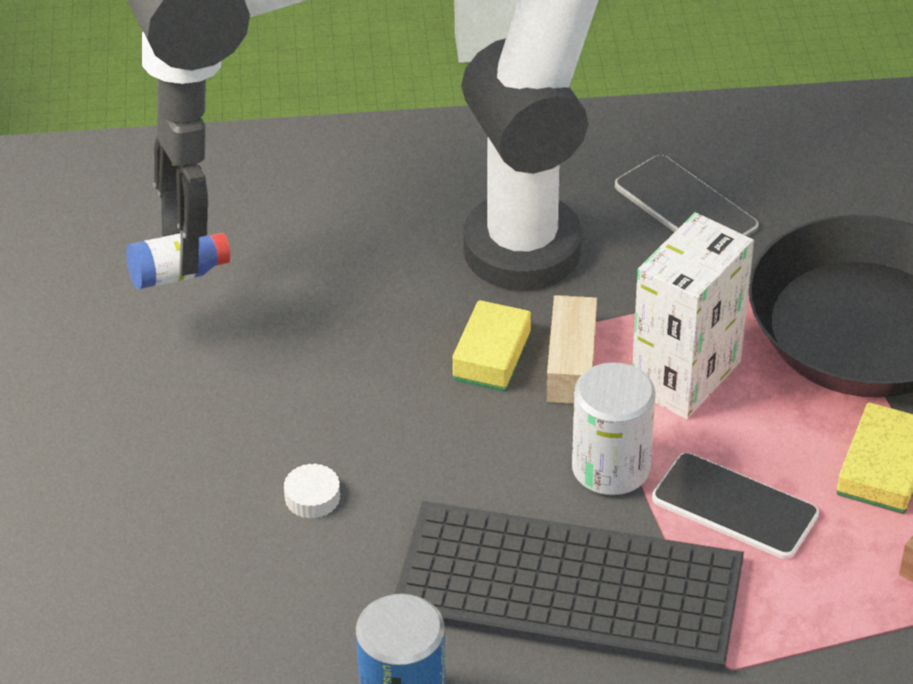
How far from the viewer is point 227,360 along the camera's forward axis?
2.306m

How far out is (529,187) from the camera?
7.545ft

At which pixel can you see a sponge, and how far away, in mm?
(491, 346), 2267 mm

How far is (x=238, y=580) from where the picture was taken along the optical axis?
6.916 ft

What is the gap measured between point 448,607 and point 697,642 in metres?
0.222

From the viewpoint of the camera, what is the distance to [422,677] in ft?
6.327

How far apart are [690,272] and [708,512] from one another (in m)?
0.223

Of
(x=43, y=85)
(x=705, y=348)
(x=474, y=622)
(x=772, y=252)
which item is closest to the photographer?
(x=474, y=622)

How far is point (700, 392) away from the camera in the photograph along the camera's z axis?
2235mm

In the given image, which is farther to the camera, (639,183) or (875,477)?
(639,183)

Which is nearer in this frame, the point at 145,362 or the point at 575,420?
the point at 575,420

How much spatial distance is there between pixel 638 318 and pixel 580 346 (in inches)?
3.33

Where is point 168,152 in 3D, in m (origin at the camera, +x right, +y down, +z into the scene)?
(-0.267, -0.175, 2.140)

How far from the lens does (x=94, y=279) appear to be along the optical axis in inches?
94.11

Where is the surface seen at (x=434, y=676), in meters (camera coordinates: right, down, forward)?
(-0.018, 0.281, 1.942)

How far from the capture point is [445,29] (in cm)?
374.2

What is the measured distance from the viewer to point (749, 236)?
2424 millimetres

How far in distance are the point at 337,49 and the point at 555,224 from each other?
1420 mm
